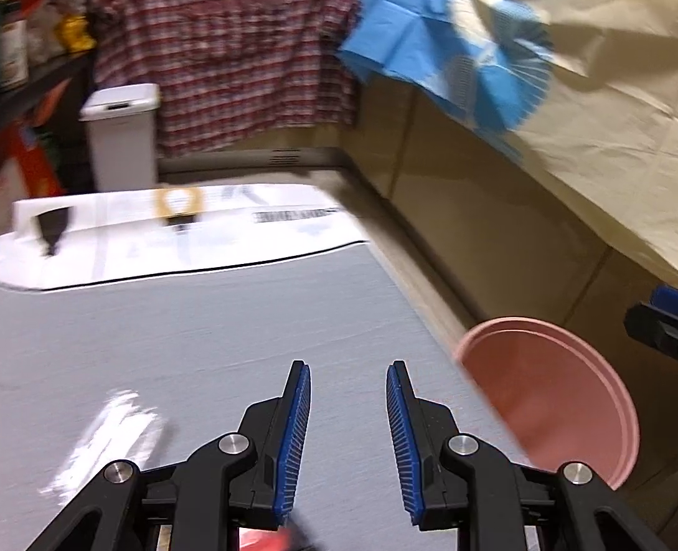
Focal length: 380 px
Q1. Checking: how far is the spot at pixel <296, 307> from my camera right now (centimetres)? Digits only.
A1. 34.8

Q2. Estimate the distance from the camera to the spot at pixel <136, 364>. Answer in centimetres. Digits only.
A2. 27.0

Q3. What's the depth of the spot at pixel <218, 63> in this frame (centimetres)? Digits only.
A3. 93.9

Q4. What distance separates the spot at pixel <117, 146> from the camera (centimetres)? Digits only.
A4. 79.1

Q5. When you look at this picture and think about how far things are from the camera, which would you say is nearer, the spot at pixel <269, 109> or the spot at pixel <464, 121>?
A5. spot at pixel <464, 121>

